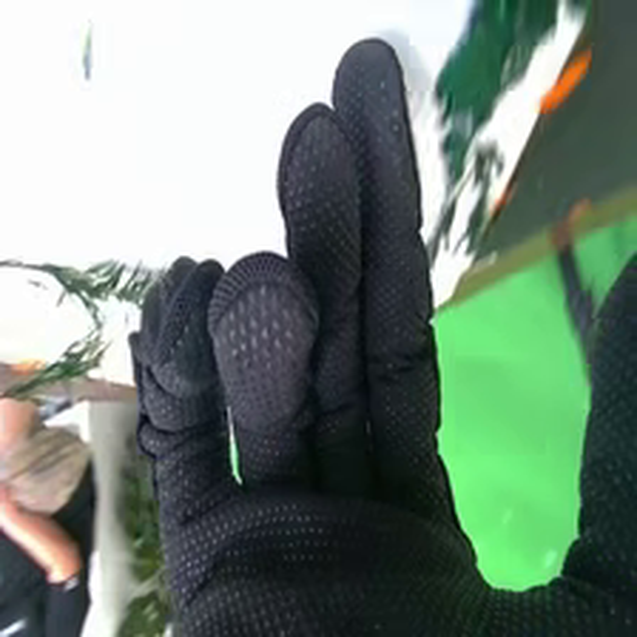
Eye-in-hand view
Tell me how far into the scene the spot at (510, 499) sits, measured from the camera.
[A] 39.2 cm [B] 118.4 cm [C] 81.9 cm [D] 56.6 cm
[B] 118.4 cm

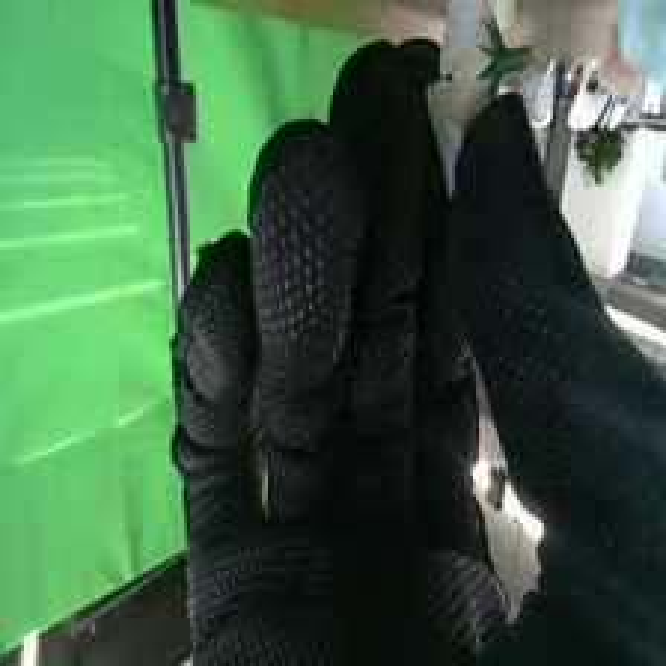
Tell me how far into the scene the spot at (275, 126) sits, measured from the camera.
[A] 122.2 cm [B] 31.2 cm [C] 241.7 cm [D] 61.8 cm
[A] 122.2 cm

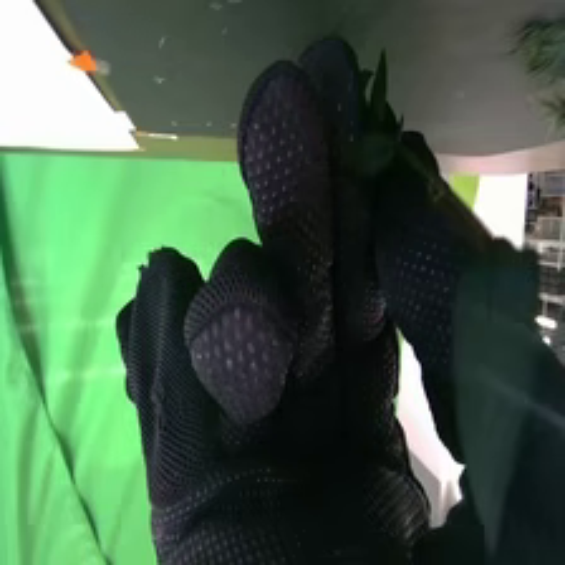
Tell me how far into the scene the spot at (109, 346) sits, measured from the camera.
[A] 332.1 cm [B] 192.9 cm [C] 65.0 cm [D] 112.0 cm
[D] 112.0 cm

